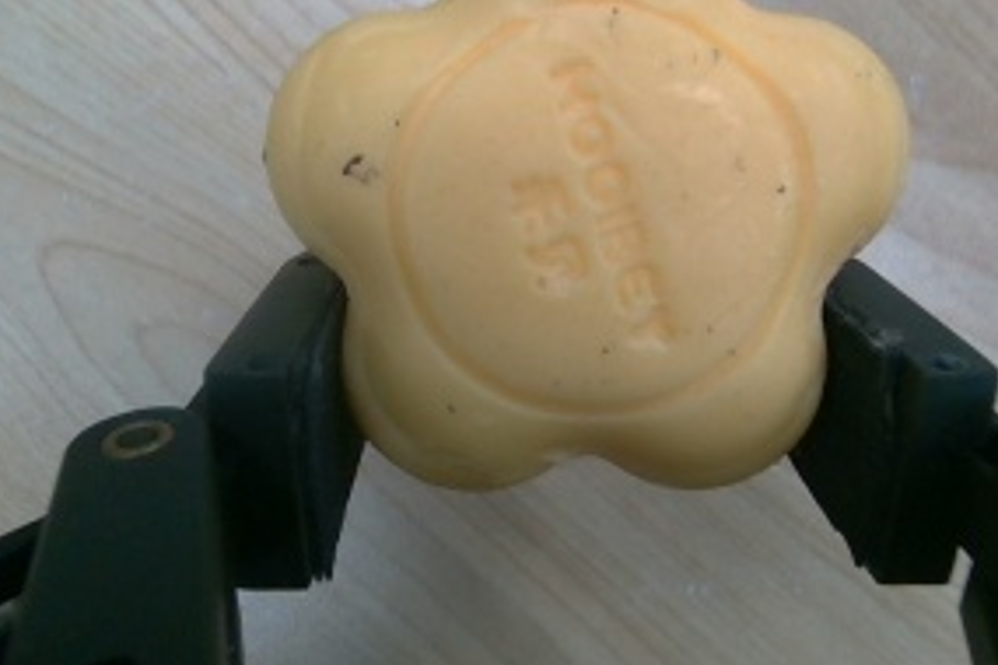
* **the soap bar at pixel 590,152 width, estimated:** 59 millimeters
